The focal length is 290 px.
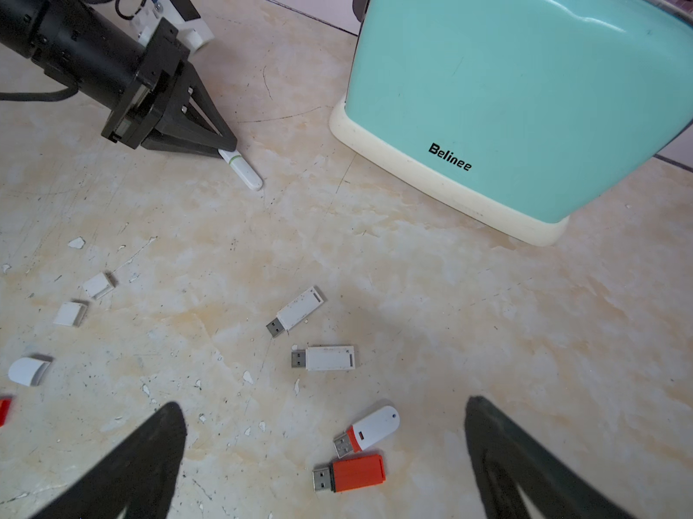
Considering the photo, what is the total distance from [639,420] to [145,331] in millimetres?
438

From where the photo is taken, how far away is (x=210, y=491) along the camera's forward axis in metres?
0.20

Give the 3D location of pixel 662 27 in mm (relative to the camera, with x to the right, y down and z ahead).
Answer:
(182, -126, 180)

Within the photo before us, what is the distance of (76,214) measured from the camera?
0.856 feet

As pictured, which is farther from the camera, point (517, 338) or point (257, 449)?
point (517, 338)

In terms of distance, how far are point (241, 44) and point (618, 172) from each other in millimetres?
450

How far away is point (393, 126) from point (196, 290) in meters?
0.24

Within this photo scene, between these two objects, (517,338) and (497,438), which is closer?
(497,438)

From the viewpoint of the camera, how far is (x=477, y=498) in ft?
0.77

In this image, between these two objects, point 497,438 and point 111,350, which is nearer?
point 497,438

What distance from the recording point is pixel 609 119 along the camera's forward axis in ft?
0.71

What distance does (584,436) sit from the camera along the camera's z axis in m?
0.27

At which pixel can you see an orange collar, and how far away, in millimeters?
(354, 440), 229 millimeters

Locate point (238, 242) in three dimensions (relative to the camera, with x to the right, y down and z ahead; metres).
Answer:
(-0.108, -0.016, 0.281)

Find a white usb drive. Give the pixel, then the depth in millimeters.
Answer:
(241, 170), 302 millimeters

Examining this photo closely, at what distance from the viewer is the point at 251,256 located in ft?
0.91

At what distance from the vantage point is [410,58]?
245 millimetres

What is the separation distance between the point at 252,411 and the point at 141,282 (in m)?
0.15

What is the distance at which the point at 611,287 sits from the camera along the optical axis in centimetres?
33.8
